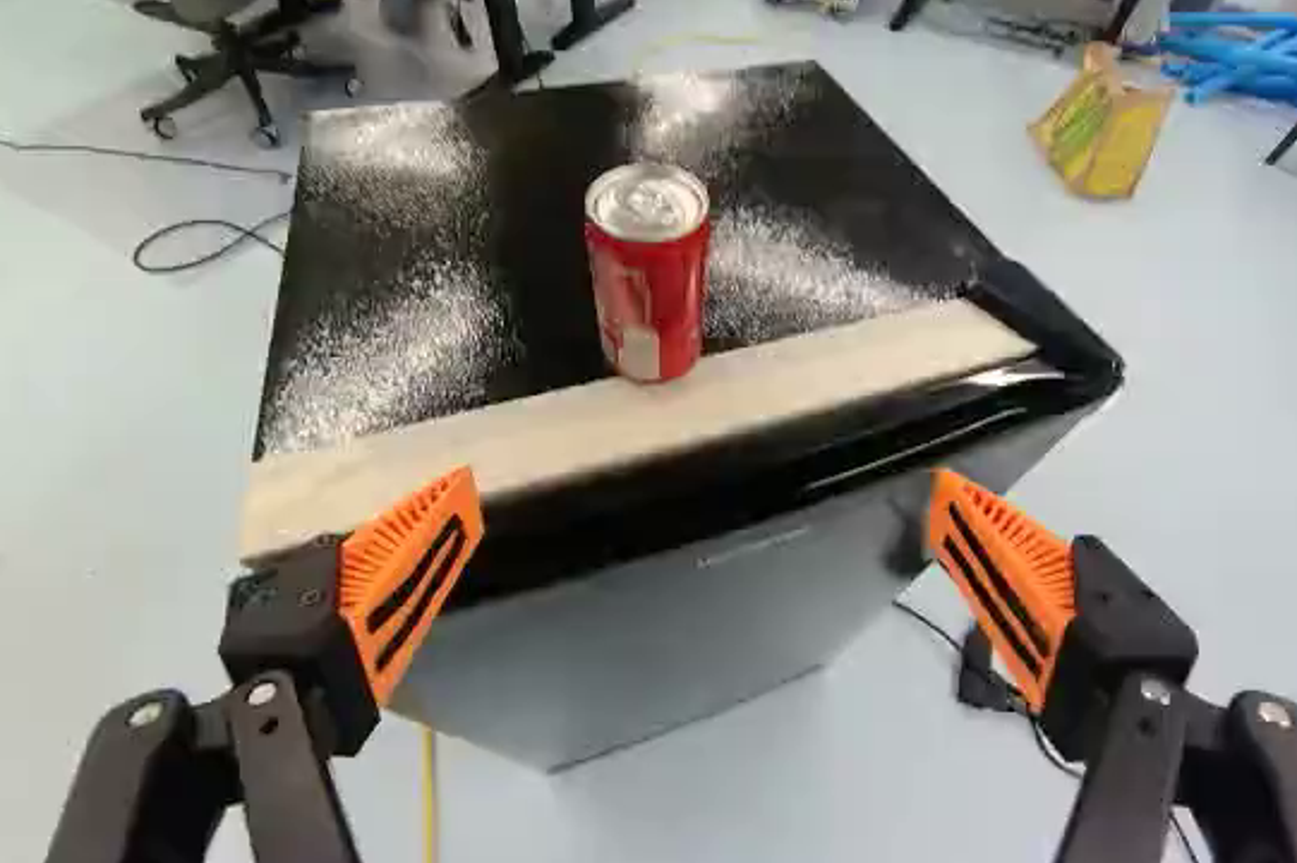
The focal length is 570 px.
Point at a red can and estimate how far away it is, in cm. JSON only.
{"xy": [646, 279], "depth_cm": 26.1}
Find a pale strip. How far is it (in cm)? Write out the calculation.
Pixel: (816, 379)
Edges: (240, 513), (1016, 334)
Size in the image = √((1016 - 240)² + (513 - 334)²) = 796 px
Real size ≈ 42.8 cm
Depth = focal length · real size / size in the image = 570 · 42.8 / 796 = 30.6 cm
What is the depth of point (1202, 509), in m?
1.194
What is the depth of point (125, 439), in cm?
112.2
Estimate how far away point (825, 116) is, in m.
0.510
